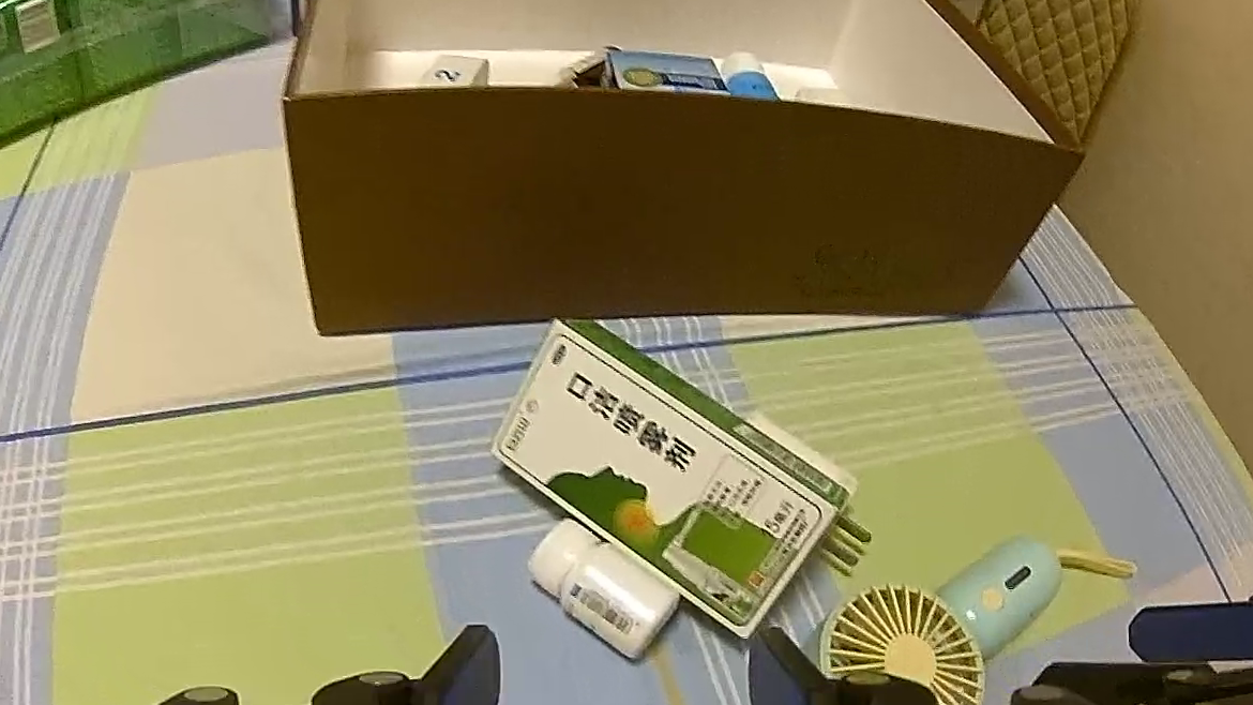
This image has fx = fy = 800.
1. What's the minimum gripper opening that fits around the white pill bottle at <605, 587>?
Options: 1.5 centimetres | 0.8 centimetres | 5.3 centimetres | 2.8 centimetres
2.8 centimetres
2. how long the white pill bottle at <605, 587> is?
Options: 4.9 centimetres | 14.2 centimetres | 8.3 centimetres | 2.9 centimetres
4.9 centimetres
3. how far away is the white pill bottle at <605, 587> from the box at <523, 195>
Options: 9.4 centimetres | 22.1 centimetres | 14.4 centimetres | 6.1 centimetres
14.4 centimetres
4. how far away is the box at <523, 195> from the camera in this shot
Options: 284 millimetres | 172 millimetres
284 millimetres
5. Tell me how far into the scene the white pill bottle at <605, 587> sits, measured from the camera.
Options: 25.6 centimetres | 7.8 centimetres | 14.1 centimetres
25.6 centimetres
